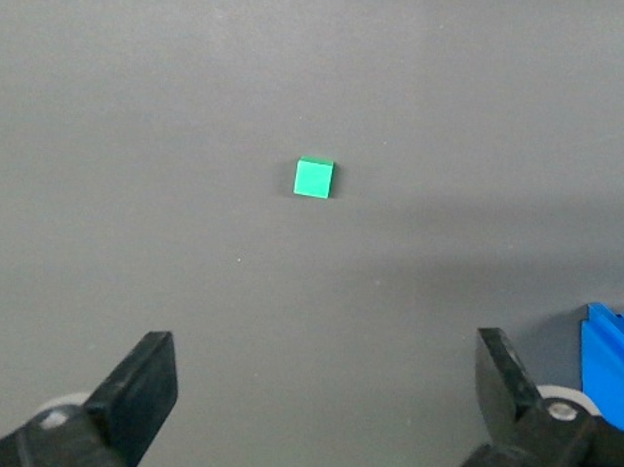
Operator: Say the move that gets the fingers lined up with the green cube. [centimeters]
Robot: left: 4.1, up: 1.6
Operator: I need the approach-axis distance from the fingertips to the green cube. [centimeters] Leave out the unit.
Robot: 39.4
